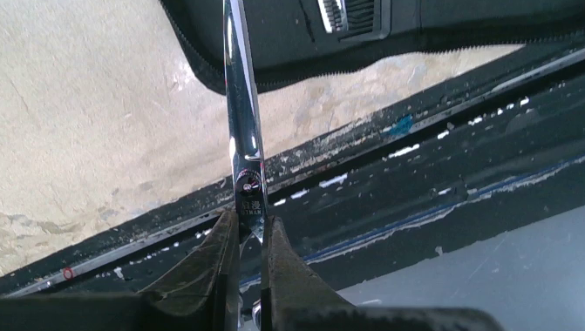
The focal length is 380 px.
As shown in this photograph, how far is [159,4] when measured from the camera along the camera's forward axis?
0.159 meters

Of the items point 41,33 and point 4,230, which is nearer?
point 41,33

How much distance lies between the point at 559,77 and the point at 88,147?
26.2 cm

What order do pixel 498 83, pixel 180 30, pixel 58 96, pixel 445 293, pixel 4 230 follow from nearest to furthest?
pixel 180 30
pixel 58 96
pixel 498 83
pixel 4 230
pixel 445 293

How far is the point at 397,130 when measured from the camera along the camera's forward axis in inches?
8.75

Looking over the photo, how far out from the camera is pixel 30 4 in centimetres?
15.1

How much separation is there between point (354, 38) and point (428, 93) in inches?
2.47

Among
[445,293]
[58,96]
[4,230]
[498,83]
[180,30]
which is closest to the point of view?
[180,30]

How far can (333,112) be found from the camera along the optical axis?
0.207 meters

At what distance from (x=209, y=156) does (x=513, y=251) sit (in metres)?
0.246

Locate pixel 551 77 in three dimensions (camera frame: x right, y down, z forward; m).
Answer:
(0.143, -0.048, 0.211)

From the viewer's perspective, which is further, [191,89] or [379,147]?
[379,147]

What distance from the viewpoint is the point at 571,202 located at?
0.270 meters

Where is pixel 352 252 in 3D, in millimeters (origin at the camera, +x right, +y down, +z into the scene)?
(43, 63, 277)

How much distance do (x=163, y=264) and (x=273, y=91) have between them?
0.154 m

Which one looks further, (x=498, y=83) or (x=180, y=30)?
(x=498, y=83)

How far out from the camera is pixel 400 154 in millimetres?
229

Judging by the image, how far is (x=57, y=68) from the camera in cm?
17.0

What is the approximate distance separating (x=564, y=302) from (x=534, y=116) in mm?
243

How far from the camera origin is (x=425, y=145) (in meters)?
0.227

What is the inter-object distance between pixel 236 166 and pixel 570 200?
25.5 centimetres

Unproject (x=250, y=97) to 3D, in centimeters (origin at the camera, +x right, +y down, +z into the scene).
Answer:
(-1.4, -2.3, 12.4)

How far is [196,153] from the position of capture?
212 mm
